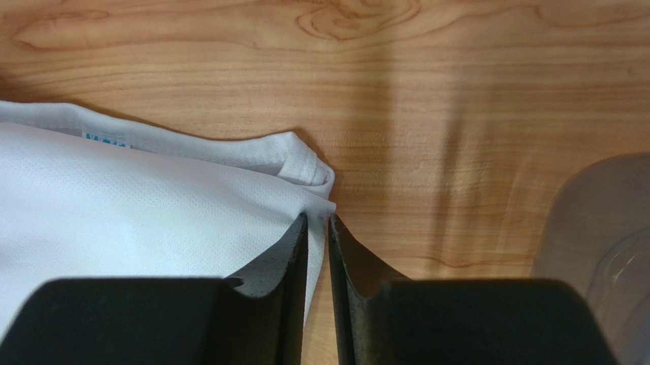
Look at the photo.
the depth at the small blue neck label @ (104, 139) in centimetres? 15.4
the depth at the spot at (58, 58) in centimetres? 14.4
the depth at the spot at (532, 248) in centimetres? 15.1
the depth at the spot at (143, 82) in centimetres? 14.4
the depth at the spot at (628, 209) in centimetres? 13.8
